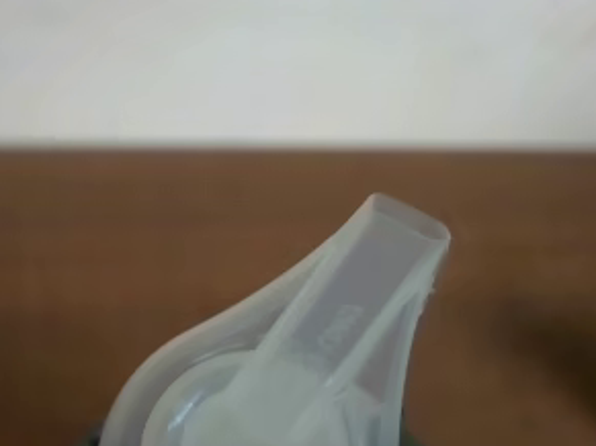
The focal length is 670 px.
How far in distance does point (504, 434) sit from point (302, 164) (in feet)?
0.823

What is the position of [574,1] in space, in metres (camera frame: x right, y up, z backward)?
(0.197, 0.159, -0.487)

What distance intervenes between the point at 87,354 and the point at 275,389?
0.353m

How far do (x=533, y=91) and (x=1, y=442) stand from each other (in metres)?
0.464

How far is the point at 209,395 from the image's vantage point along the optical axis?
8.2 cm

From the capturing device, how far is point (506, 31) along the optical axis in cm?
49.8

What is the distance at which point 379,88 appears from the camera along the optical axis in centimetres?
52.3

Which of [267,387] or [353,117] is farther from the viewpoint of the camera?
[353,117]

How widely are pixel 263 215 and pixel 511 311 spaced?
0.628 feet

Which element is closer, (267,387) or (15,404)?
(267,387)

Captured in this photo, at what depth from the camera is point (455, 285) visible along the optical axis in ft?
1.616

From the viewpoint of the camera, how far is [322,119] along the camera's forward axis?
539 millimetres

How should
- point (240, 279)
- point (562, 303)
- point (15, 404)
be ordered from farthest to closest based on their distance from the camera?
1. point (562, 303)
2. point (240, 279)
3. point (15, 404)

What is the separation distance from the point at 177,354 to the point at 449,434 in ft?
1.198

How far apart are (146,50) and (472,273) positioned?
286mm

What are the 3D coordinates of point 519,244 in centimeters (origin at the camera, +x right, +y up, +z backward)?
(17.0, -1.7, -52.8)

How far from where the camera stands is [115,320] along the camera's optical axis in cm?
42.6

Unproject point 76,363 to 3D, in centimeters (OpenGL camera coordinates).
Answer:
(-13.7, -8.7, -40.2)

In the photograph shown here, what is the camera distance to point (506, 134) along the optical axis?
1.926ft

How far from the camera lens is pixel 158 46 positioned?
0.459m

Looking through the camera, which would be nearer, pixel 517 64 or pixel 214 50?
pixel 214 50

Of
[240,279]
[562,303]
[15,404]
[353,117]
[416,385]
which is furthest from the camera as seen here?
[353,117]

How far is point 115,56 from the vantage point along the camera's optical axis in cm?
46.0
